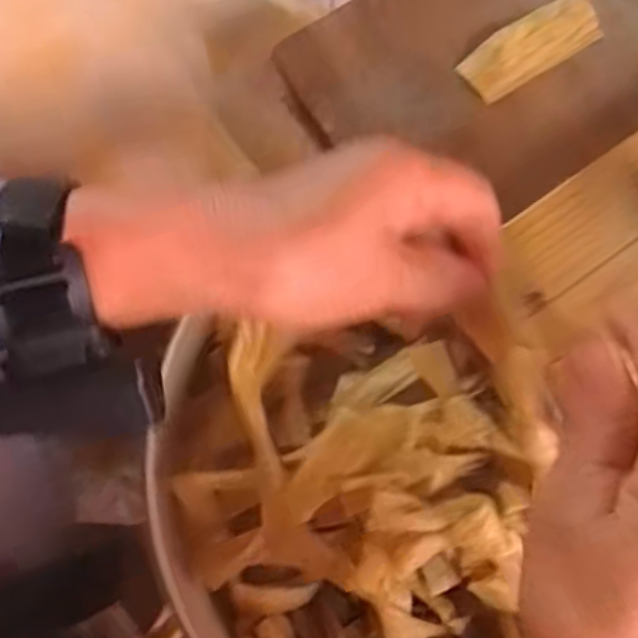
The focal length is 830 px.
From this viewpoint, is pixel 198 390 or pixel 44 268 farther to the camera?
pixel 198 390

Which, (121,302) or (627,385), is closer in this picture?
(627,385)

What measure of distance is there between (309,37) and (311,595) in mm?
290

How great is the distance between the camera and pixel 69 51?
35.2cm

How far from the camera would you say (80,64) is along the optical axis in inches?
14.08

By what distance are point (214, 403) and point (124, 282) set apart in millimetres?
182

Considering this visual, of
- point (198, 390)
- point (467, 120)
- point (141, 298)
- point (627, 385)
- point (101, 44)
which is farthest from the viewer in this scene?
point (198, 390)

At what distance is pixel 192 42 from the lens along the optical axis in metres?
0.433

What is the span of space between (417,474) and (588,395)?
13.8 centimetres

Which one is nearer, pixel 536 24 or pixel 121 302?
pixel 121 302

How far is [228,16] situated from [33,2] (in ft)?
0.494

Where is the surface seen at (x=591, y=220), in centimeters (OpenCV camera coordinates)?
(12.5, -4.5, 38.0)

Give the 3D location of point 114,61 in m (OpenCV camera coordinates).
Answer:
(-0.092, -0.116, 0.372)

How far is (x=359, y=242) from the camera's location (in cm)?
28.0

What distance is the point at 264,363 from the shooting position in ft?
1.154

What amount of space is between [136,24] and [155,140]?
5.4 cm

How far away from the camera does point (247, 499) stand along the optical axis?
0.416m

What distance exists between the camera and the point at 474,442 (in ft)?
1.287

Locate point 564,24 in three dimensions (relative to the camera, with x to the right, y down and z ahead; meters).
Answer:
(0.125, -0.150, 0.418)

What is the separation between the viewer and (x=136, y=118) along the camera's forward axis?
0.390 meters

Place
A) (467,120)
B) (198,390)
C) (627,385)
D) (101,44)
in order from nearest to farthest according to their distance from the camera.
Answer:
(627,385) → (101,44) → (467,120) → (198,390)

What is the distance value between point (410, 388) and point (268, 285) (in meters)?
0.161

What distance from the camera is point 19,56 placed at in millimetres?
339
